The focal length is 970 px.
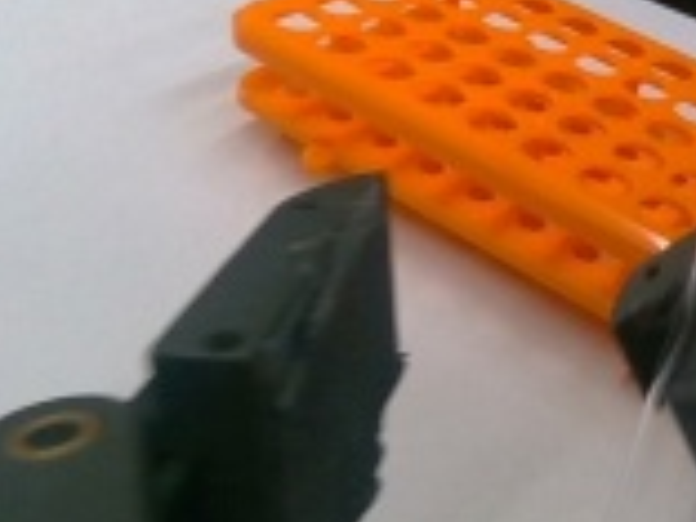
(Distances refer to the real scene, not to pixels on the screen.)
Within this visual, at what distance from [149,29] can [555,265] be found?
9.11 inches

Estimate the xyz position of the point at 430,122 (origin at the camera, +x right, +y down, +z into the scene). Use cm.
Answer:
(2.8, -4.5, 31.8)

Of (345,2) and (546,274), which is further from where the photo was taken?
(345,2)

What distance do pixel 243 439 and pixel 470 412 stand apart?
0.719ft

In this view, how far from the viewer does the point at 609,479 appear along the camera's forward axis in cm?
26.8

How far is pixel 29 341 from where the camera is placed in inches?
11.96

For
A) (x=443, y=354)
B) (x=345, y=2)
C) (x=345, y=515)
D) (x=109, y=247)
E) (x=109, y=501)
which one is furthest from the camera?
(x=345, y=2)

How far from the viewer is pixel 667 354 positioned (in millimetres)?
142

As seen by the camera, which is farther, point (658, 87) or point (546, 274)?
point (658, 87)

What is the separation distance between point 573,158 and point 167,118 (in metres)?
0.167

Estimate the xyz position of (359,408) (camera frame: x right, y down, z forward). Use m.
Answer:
(0.001, 0.013, 0.089)

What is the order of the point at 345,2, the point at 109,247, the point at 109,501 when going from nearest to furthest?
the point at 109,501, the point at 109,247, the point at 345,2

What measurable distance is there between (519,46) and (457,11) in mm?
34

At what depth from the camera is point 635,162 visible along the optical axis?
0.311 metres

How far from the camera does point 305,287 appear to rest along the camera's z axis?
0.083 metres

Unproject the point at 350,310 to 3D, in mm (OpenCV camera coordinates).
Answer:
(1, 4, 86)

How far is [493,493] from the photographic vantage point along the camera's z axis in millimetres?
264

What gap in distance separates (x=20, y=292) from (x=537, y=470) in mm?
163

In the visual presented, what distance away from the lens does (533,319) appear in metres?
0.318

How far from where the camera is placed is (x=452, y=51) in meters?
0.356

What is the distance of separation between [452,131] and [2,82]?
0.189 meters

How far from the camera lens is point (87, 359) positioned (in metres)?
0.298
